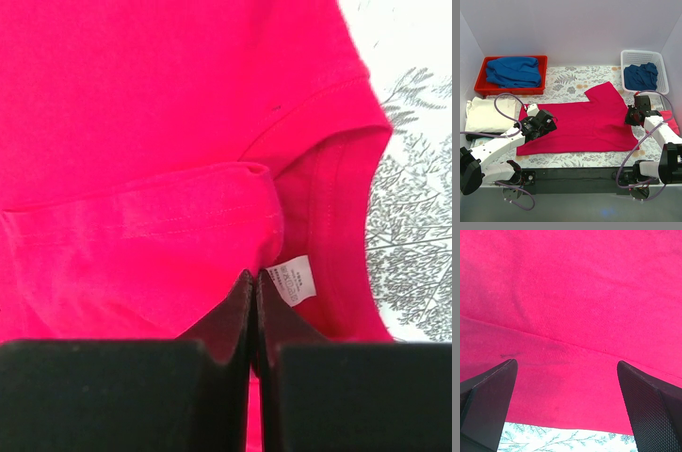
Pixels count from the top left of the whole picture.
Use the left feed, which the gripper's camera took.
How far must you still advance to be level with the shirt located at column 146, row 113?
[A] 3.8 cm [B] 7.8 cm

[B] 7.8 cm

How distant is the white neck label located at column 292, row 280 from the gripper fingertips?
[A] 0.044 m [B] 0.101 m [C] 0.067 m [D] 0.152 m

[A] 0.044 m

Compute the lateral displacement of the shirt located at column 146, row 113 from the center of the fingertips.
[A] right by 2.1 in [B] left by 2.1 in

[B] left by 2.1 in

